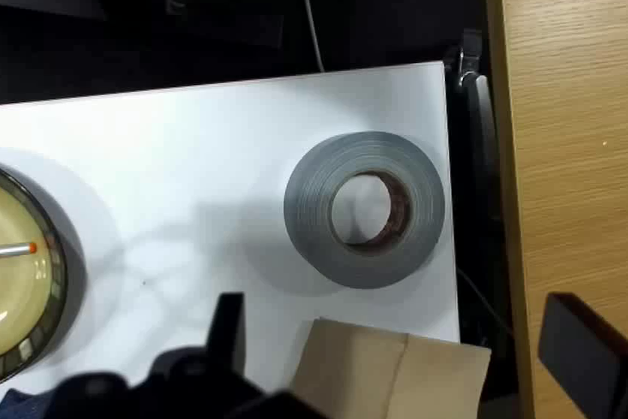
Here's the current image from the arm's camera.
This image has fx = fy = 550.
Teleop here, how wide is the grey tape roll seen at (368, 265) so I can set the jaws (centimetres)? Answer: 15.9 centimetres
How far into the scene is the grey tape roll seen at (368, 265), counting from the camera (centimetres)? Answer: 52.7 centimetres
